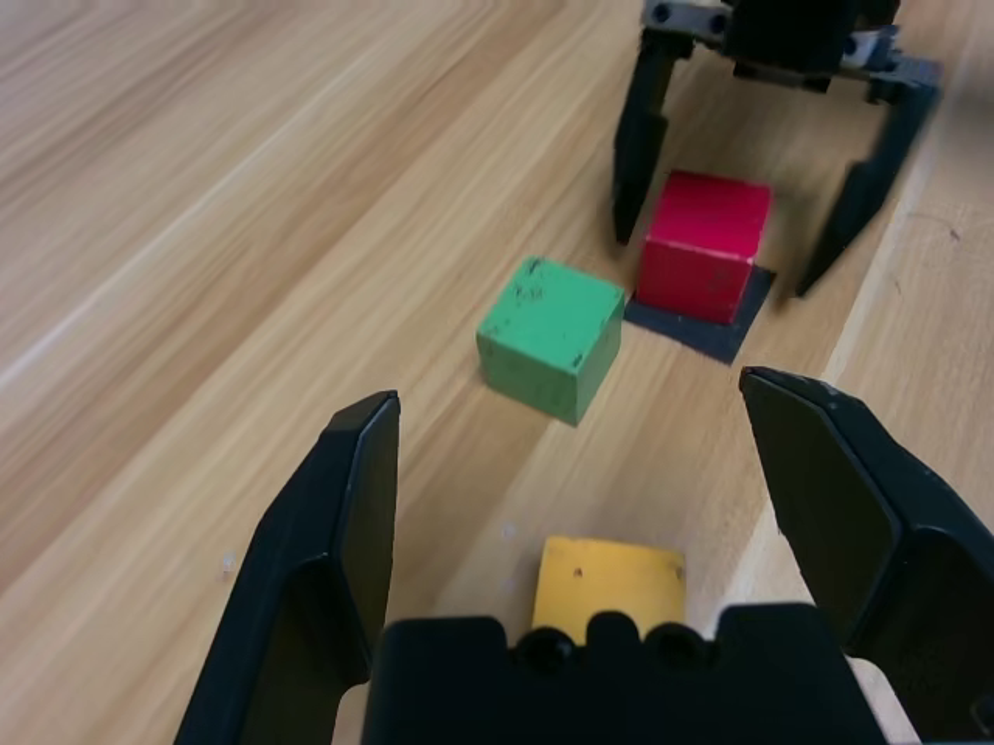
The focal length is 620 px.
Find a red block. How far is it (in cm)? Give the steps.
Location: (705, 232)
Edge pixels: (683, 314), (719, 179)
Size in pixels = sqrt((719 - 683)**2 + (314 - 179)**2) = 140 px
Actual size ~ 5.5 cm
Depth = focal length * actual size / size in pixels = 620 * 5.5 / 140 = 24.4 cm
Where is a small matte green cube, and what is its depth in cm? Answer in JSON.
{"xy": [550, 334], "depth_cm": 20.8}
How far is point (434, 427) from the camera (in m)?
0.24
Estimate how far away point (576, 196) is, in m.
0.30
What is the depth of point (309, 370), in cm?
25.8
